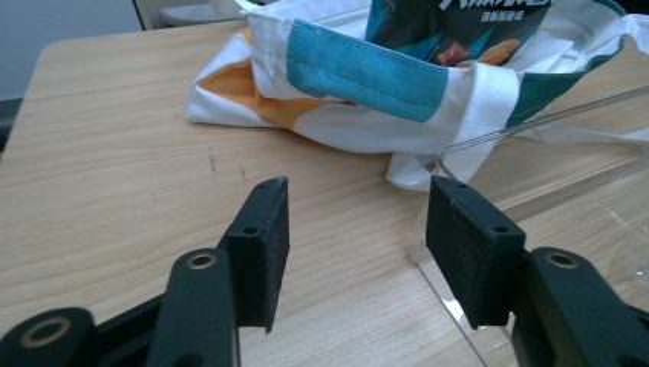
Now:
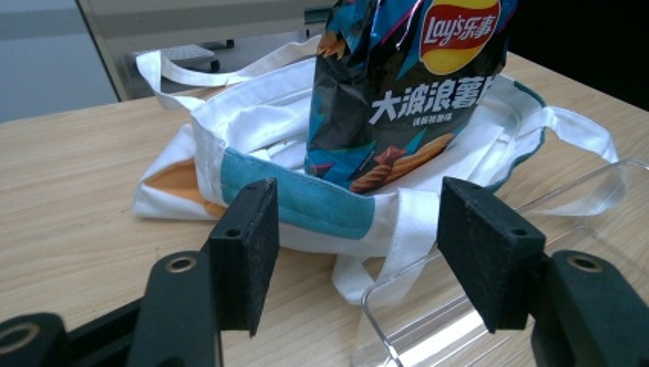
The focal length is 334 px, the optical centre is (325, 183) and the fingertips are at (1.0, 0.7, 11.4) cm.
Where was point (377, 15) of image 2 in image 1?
out of view
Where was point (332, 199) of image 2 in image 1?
[403, 71]
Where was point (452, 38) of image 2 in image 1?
out of view
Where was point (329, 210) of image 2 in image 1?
[399, 84]
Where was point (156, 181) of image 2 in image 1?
[210, 84]
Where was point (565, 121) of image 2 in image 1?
[647, 30]
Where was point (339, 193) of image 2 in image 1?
[410, 63]
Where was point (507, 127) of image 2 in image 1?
[576, 43]
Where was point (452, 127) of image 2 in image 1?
[520, 33]
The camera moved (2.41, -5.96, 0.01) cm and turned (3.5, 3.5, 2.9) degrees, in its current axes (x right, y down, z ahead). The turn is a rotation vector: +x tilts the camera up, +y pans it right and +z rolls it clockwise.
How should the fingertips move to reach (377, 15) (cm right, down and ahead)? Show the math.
Match in image 1: out of view, so can't triangulate
Depth by eye ≈ 17.9 cm
Right of the camera = (x − centre x) × depth / focal length = (377 − 325) × 17.9 / 334 = 2.8 cm
Down from the camera = (y − centre y) × depth / focal length = (15 − 183) × 17.9 / 334 = -9.0 cm
Offset = (right, down, depth) − fingertips = (2.8, -9.0, 17.9) − (1.0, 0.7, 11.4) = (1.8, -9.7, 6.5) cm
Between the fingers? no
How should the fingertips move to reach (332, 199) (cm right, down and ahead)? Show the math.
Match in image 1: (403, 71)
Lens distortion: small
Corrected for the turn = (403, 71) rotated by (-3.5, -3.5, -2.9) degrees = (375, 91)
Parallax in y = 91 − 199 = -108 px
Pixels from centre = 91 − 183 = -92 px
Depth = (focal length × move down − pixels from centre × move ahead) / parallax = (334 × (-5.96) − (-92) × 0.01) / (-108) = (-1990.64 − (-0.92)) / (-108) = -1989.72 / (-108) = 18.4 cm
Right of the camera = (x − centre x) × depth / focal length = (332 − 325) × 18.4 / 334 = 0.4 cm
Down from the camera = (y − centre y) × depth / focal length = (199 − 183) × 18.4 / 334 = 0.9 cm
Offset = (right, down, depth) − fingertips = (0.4, 0.9, 18.4) − (1.0, 0.7, 11.4) = (-0.6, 0.2, 7.0) cm
Between the fingers? no
